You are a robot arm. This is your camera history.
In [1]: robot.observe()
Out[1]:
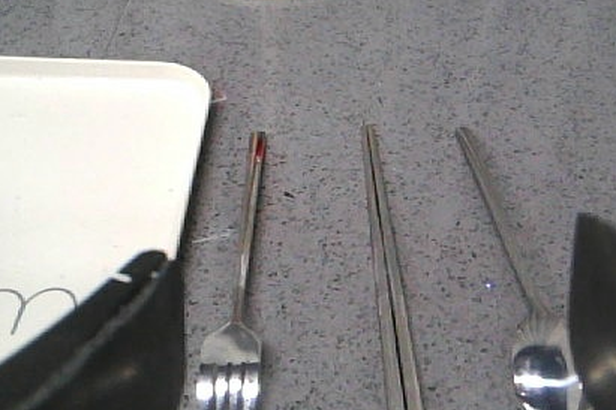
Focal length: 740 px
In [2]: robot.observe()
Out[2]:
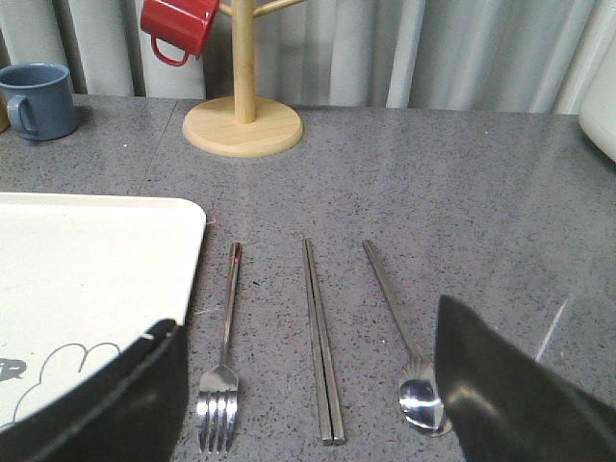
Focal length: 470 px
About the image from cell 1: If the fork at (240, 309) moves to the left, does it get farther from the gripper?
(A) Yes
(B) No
(A) Yes
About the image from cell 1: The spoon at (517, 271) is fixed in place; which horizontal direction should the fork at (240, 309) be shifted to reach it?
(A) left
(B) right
(B) right
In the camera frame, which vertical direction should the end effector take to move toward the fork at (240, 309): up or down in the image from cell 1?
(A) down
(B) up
(A) down
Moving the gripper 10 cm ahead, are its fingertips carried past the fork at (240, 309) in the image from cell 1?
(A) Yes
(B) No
(B) No
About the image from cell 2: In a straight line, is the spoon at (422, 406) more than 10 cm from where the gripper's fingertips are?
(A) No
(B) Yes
(B) Yes
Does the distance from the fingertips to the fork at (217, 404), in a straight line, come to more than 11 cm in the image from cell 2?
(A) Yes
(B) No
(A) Yes
